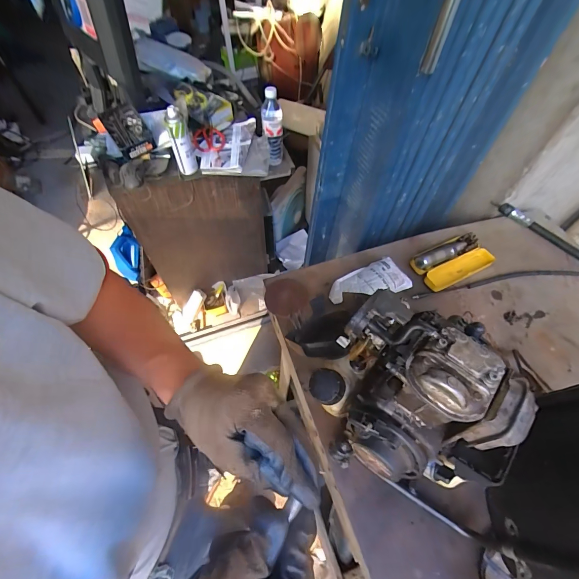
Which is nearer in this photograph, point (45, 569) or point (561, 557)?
point (45, 569)

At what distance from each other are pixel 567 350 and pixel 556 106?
1.709 ft

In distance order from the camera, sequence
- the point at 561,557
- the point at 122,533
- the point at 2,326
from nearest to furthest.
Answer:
the point at 2,326 → the point at 122,533 → the point at 561,557

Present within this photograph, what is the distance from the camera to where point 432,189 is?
31.14 inches

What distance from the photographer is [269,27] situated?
147.4cm

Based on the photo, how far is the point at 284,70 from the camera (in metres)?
1.764

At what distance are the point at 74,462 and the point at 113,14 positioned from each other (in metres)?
1.170

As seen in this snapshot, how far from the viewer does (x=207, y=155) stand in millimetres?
899

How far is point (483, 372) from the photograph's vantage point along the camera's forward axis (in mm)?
303

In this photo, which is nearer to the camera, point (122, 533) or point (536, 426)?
point (122, 533)

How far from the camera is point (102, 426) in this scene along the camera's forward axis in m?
0.255

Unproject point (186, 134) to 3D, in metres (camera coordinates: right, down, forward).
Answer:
(-0.281, -0.419, 0.830)

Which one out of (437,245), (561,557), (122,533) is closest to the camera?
(122,533)

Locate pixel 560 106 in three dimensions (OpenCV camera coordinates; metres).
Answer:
(0.574, -0.389, 0.663)

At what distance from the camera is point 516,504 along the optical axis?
424 mm

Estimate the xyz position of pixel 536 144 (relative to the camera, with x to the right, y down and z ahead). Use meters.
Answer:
(0.586, -0.346, 0.742)

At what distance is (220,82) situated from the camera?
113.3 cm

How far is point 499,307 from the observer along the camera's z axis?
0.694 m

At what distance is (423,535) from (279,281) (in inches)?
20.23

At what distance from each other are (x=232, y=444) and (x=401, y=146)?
2.139ft

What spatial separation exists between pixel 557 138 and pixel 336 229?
1.832ft

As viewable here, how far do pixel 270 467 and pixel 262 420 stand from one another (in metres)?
0.043

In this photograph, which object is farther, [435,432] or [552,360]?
[552,360]
